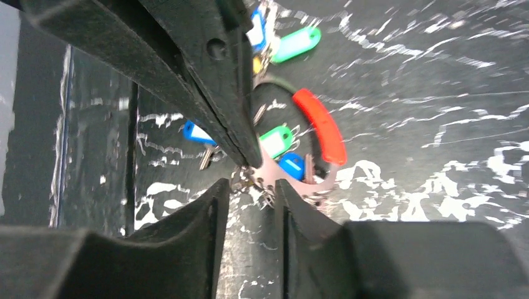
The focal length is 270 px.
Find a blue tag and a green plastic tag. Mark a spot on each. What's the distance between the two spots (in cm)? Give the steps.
Blue tag: pixel (291, 163), depth ≈ 22.6 cm
Green plastic tag: pixel (300, 40), depth ≈ 24.7 cm
Offset in the image plane ≈ 11.2 cm
Depth offset = 24.7 − 22.6 = 2.1 cm
Total distance = √(offset in the image plane² + depth offset²) = √(11.2² + 2.1²) = 11.4 cm
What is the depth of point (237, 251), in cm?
22.6
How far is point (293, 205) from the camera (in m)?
0.10
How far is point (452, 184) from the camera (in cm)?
22.5
